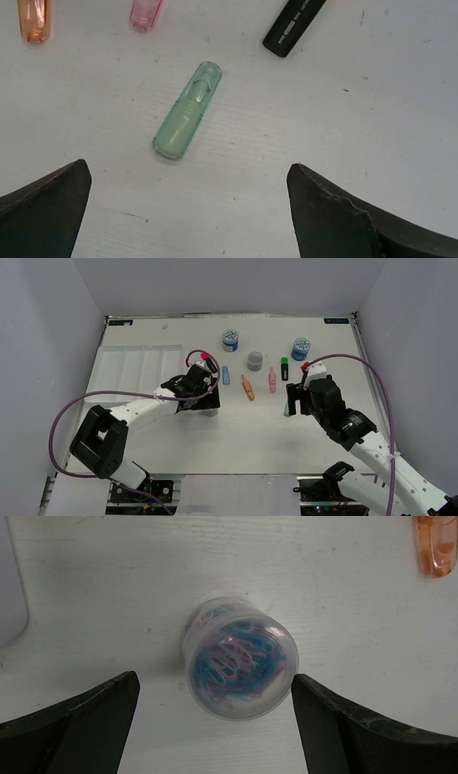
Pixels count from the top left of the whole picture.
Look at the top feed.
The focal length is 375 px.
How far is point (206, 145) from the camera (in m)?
0.309
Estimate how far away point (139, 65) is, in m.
0.312
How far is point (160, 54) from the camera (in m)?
0.315
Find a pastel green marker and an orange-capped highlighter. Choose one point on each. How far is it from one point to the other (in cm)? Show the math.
Pastel green marker: at (186, 110), depth ≈ 29.8 cm
Orange-capped highlighter: at (303, 2), depth ≈ 31.4 cm
Gap across the image ≈ 13.5 cm
Depth gap = 31.4 - 29.8 = 1.6 cm
Straight-line distance = √(gap across the image² + depth gap²) = √(13.5² + 1.6²) = 13.6 cm
